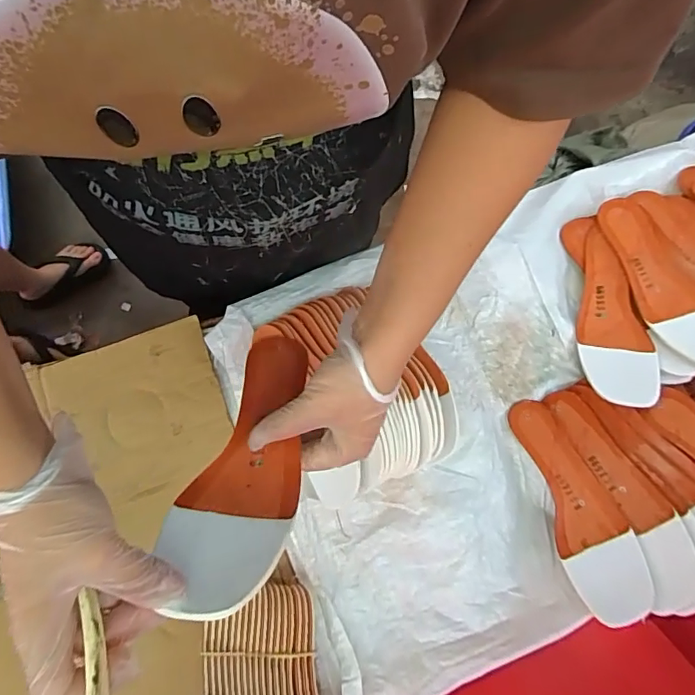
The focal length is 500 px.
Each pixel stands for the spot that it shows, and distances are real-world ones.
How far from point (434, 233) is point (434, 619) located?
490 millimetres

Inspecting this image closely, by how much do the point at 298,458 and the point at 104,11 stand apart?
0.998 feet

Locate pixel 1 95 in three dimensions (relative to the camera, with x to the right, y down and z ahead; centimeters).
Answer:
(-14.3, -10.4, 18.1)

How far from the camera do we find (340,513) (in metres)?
0.639

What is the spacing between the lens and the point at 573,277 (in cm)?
71.9

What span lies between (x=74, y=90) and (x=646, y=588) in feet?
2.229

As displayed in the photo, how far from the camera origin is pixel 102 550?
0.268 meters

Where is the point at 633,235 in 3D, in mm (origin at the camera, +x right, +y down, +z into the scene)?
(375, -154, 688)

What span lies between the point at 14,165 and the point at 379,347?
1378mm

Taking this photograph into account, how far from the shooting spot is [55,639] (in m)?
0.266

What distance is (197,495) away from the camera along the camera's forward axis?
35.4 centimetres

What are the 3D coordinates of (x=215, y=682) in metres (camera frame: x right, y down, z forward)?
(-0.144, 0.348, 0.556)

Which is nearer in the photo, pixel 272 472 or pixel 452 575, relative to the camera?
pixel 272 472

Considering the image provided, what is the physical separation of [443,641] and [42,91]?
25.74 inches

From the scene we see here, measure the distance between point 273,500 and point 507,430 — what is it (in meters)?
0.413

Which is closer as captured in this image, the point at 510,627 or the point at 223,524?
the point at 223,524

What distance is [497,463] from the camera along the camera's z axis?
670 millimetres

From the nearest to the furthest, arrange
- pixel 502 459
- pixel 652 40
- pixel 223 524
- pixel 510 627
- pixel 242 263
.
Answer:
pixel 652 40, pixel 223 524, pixel 242 263, pixel 510 627, pixel 502 459

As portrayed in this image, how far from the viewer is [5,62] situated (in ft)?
0.545

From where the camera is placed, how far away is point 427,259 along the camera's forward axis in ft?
1.099

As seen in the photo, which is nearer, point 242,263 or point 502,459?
point 242,263

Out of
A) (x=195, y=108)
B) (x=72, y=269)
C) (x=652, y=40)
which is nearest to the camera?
(x=195, y=108)

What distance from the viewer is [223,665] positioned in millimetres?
567
